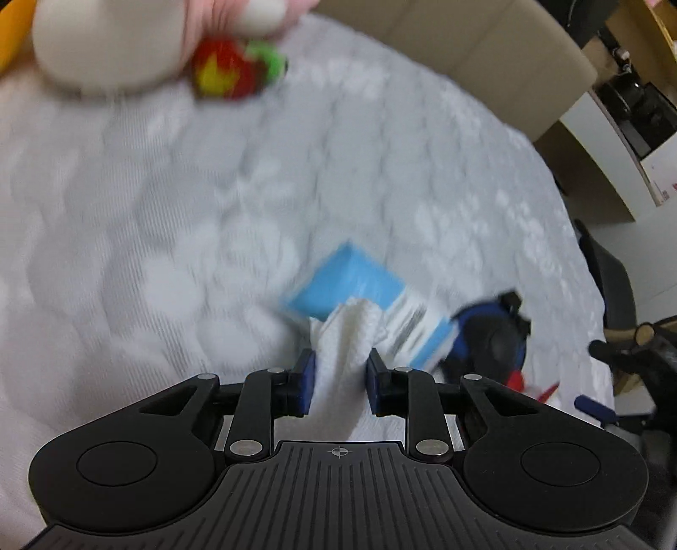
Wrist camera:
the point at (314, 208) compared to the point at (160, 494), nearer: the point at (160, 494)
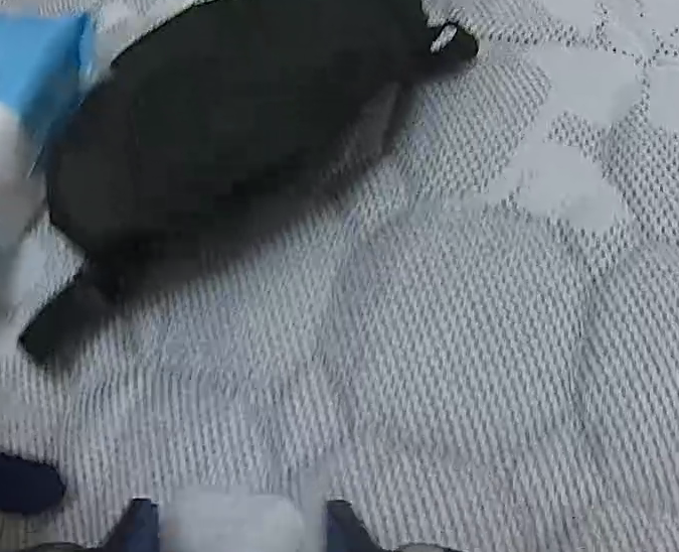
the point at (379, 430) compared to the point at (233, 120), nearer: the point at (379, 430)
